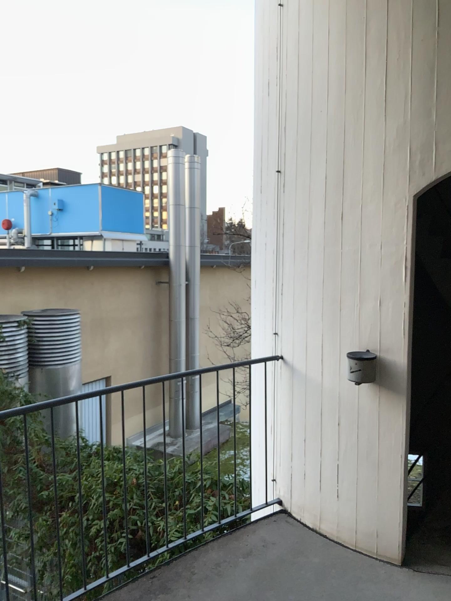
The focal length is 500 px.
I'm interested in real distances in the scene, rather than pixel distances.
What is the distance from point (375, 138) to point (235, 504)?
7.51 ft

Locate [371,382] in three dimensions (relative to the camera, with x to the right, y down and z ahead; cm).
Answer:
(79, 48, 272)

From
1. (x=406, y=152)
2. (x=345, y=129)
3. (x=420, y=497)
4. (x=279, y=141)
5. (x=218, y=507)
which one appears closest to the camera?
(x=406, y=152)

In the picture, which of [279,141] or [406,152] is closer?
[406,152]

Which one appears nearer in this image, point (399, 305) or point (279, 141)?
point (399, 305)

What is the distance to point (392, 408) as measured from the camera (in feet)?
8.96

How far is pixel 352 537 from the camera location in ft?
9.40

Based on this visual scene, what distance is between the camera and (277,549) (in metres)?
2.85

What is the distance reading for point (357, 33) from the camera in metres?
2.72

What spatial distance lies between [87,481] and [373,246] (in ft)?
6.25

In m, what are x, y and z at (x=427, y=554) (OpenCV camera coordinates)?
(1.16, 1.49, 2.88)

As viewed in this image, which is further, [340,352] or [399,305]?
[340,352]

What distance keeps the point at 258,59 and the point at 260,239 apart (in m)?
1.24

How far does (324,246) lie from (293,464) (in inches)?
54.8

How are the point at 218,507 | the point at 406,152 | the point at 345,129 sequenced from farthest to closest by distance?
the point at 218,507, the point at 345,129, the point at 406,152

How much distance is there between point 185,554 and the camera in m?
2.80

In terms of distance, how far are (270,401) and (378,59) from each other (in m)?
2.16

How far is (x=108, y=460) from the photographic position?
255 cm

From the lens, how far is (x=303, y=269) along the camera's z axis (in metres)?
3.08

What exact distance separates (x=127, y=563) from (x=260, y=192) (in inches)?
96.3

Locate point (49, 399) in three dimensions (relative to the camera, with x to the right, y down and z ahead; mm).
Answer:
(-793, 476, 2273)

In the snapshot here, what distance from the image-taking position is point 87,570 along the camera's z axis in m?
2.46

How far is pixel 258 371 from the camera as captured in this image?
11.6 ft
